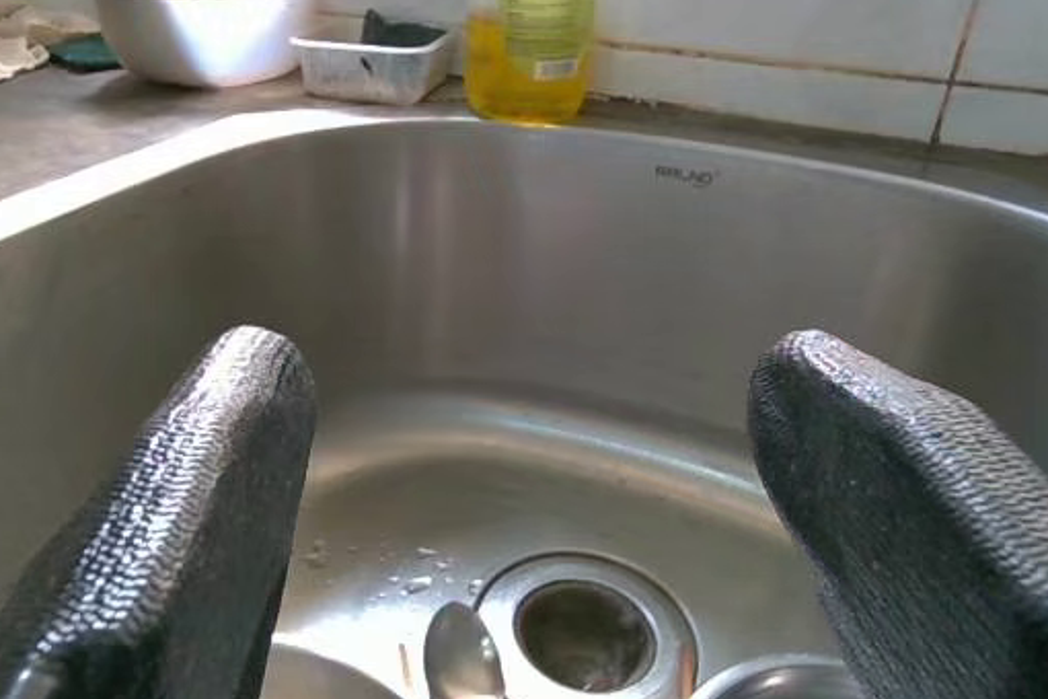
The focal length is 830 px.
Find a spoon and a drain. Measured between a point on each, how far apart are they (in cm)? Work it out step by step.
Spoon: at (463, 667), depth ~ 38.1 cm
Drain: at (586, 638), depth ~ 40.5 cm
Difference in the image plane ~ 6.0 cm
Depth difference = 40.5 - 38.1 = 2.4 cm
Total distance = sqrt(difference in the image plane**2 + depth difference**2) = sqrt(6.0**2 + 2.4**2) = 6.5 cm
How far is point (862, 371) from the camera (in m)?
0.09
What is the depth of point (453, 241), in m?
0.47
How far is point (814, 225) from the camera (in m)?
0.41
